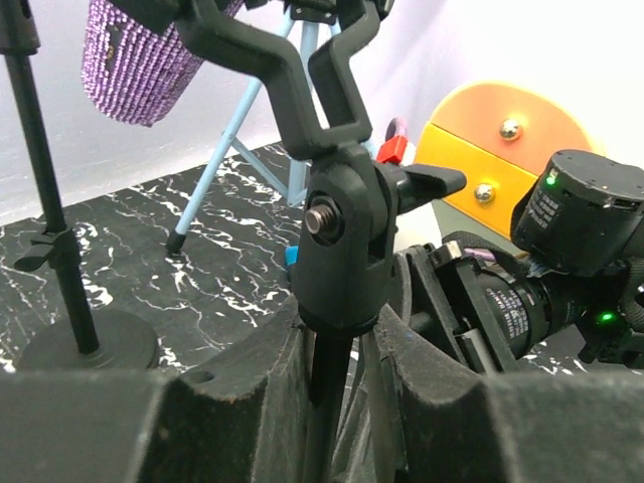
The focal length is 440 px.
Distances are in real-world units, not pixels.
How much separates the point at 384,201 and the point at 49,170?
282 mm

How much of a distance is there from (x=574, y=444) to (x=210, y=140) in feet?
2.541

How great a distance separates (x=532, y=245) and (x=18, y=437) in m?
0.257

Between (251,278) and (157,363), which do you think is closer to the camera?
(157,363)

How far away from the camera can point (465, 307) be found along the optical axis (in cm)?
21.4

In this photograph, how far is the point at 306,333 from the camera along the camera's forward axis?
0.341ft

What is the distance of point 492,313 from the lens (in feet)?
0.700

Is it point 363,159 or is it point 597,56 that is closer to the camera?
point 363,159

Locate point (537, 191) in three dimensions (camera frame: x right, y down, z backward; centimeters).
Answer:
(12.2, -2.8, -24.0)

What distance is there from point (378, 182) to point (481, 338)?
0.149 metres

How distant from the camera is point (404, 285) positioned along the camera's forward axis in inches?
8.29

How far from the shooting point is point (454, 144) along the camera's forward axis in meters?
0.502

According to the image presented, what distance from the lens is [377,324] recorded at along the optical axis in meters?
0.104

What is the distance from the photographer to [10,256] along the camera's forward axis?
50.2cm

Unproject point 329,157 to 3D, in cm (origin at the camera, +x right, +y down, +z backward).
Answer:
(0.2, -1.7, -8.7)

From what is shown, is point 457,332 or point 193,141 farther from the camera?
point 193,141

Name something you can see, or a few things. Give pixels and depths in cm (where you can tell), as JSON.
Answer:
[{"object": "purple glitter microphone", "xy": [133, 55]}, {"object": "thin black mic mount", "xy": [343, 226], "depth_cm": 8.7}]

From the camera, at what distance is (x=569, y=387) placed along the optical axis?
0.032 meters
